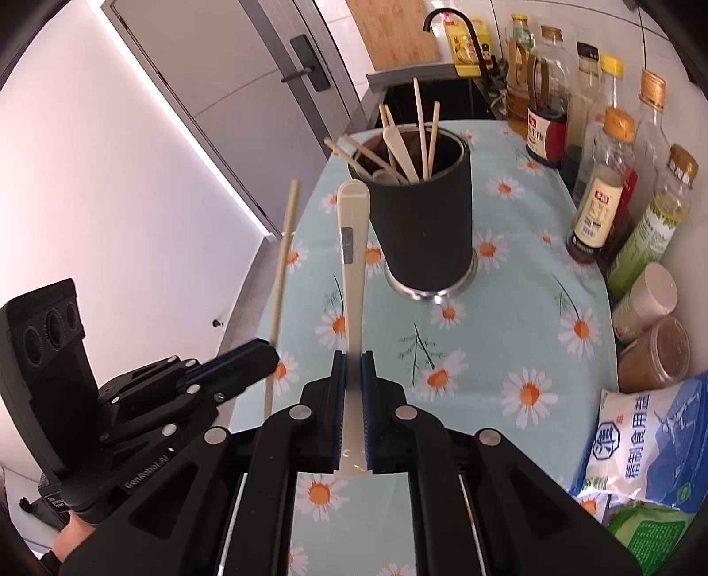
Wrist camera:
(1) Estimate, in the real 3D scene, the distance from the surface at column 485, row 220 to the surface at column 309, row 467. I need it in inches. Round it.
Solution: Roughly 15 inches.
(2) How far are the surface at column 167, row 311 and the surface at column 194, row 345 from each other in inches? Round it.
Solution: The distance is about 11 inches.
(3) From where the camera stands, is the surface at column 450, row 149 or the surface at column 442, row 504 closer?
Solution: I'd say the surface at column 442, row 504.
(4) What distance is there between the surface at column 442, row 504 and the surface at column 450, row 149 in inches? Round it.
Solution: Estimated: 10 inches.
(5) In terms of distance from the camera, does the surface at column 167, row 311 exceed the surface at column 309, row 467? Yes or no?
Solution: Yes
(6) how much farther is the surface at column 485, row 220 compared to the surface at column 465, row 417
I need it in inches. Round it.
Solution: Looks like 4 inches.
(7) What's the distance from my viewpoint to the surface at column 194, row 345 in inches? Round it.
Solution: I'd say 54 inches.
